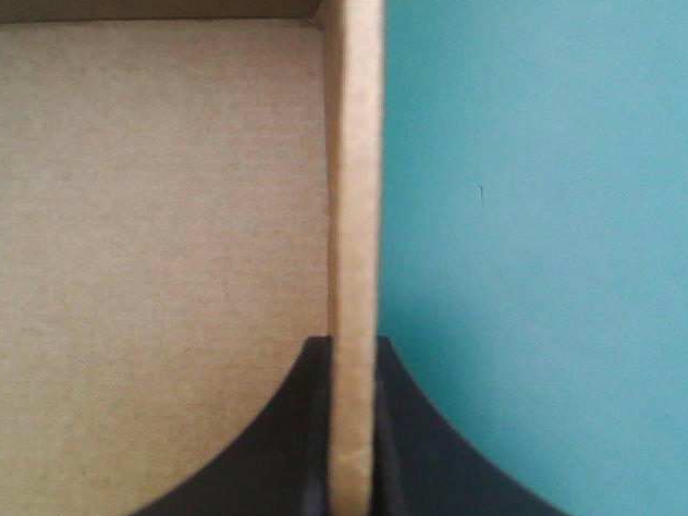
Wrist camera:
### Please tell me the depth of the spot at (406, 45) as seen from the camera. (in cm)
approximately 41.6 cm

### Please tell me the depth of the spot at (98, 395) as seen from the camera. (in cm)
approximately 17.3 cm

### Please tell me the depth of the spot at (406, 183) as seen from the camera. (in cm)
approximately 37.7 cm

### Please tell me the depth of the spot at (393, 114) as seen from the camera. (in cm)
approximately 39.8 cm

